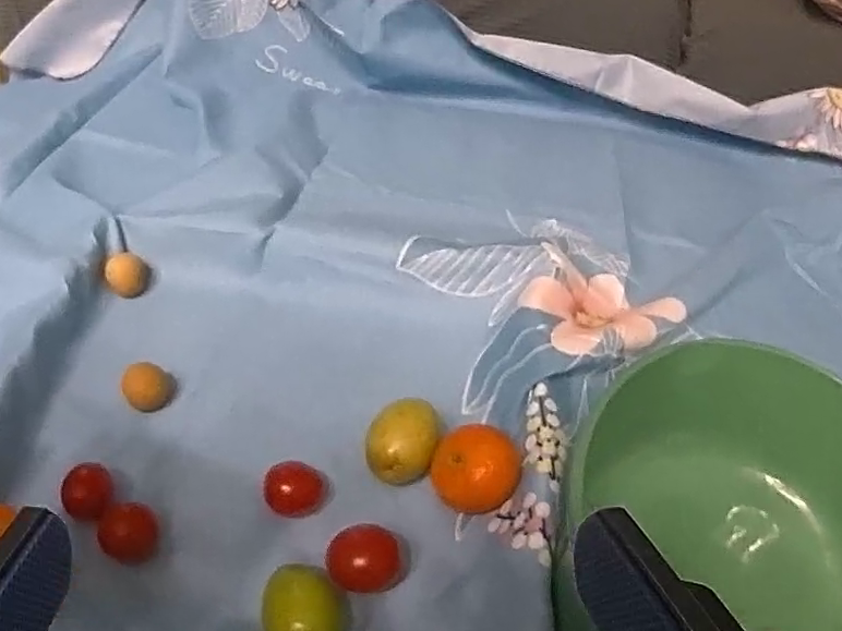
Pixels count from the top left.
Prompt: Test: the tomato at (363,558) width greater than 3 in?
Response: Nope

Prompt: Which is nearest the camera out of the empty green bowl at (765,518) and the green fruit at (303,613)?
Response: The green fruit

Prompt: How far away does the tomato at (363,558) sit from the point where this was shot? Roughly is fine.
Response: About 11 in

Prompt: Estimate the distance that separates the tomato at (363,558) and the empty green bowl at (765,518). Roughly is fine.
Response: About 9 in

